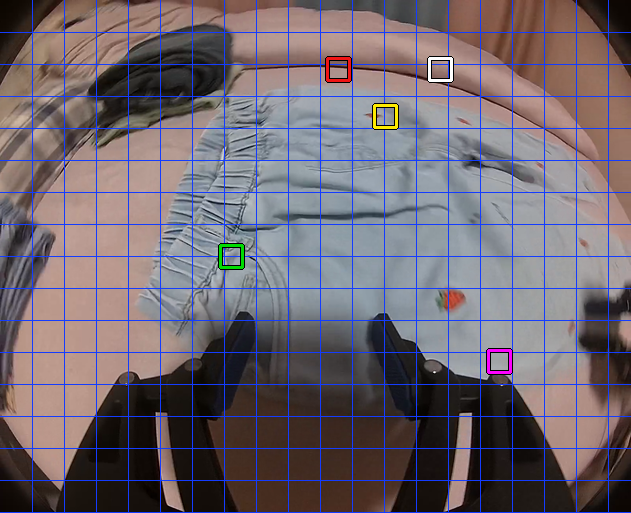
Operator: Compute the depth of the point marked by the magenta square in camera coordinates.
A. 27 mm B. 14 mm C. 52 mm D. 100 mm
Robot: D
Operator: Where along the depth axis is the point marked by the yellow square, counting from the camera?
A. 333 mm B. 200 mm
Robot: B
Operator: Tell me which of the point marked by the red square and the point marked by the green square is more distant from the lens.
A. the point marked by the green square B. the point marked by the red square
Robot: B
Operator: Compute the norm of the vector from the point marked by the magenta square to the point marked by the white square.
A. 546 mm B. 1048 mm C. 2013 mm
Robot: A
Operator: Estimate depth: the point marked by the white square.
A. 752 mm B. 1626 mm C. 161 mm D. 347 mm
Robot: D
